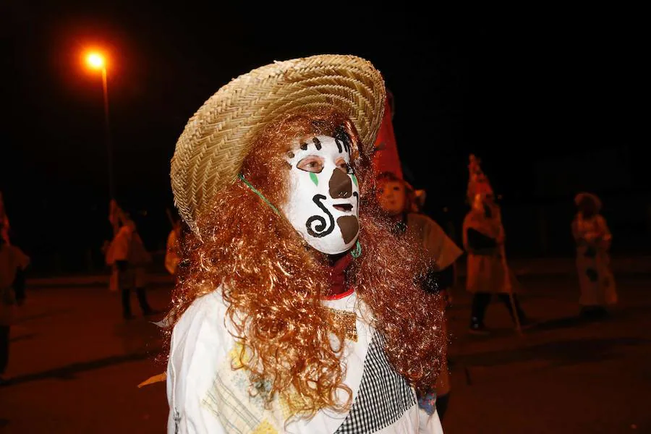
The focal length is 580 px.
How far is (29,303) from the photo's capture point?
14.4 m

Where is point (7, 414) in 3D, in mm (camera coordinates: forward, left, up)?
(5270, 2885, -1789)

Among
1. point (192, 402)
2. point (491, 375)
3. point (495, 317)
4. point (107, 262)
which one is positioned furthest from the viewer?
point (107, 262)

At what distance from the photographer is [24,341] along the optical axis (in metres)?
8.98

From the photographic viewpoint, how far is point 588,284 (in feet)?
27.3

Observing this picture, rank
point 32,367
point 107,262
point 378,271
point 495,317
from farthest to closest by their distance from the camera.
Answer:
1. point 107,262
2. point 495,317
3. point 32,367
4. point 378,271

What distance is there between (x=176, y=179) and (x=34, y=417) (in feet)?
13.6

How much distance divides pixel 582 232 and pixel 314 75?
7.53m

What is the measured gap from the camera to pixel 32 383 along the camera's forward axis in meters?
6.34

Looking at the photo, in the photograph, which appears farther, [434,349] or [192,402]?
[434,349]

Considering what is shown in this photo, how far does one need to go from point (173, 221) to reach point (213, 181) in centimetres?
820

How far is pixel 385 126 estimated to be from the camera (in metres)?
3.56

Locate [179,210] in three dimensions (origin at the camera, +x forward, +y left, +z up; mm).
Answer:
(2145, 541, 23)

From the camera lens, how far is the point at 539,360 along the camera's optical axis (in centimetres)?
614

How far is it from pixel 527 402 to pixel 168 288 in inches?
479

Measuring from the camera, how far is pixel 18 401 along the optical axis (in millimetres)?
5664

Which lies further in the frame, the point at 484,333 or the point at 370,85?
the point at 484,333

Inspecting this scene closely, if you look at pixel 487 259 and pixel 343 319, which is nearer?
pixel 343 319

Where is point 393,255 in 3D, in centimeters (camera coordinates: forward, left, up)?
(221, -26, -15)

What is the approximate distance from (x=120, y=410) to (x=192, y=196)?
381cm

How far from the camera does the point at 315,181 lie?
1838 millimetres

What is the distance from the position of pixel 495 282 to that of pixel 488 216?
2.83ft

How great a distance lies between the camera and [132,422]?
4832 mm
